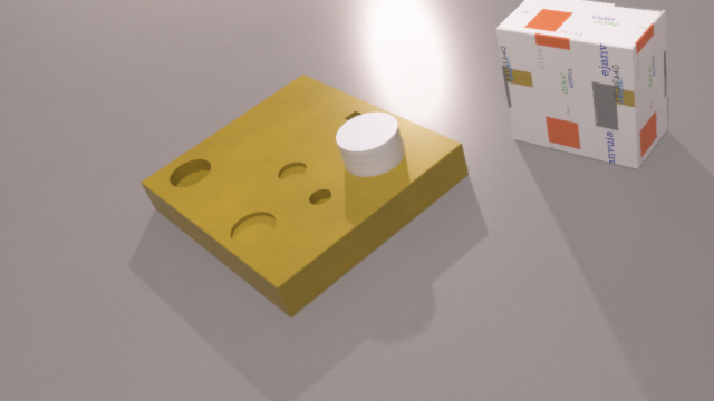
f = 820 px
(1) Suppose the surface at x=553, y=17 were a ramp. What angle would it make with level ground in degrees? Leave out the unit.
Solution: 0
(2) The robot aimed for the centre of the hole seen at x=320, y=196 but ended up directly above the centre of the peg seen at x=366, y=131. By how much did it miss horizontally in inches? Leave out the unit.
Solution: 2
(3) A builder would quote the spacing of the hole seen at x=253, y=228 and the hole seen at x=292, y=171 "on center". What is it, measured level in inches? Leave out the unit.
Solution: 2
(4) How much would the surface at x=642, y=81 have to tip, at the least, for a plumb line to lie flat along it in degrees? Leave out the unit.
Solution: 0
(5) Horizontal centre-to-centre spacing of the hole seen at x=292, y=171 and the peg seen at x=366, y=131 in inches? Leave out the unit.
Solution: 2
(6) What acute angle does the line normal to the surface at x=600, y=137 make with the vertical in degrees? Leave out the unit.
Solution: 90
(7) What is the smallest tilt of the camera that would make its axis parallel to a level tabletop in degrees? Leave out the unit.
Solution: 38
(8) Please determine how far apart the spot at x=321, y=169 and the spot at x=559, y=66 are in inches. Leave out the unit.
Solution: 6
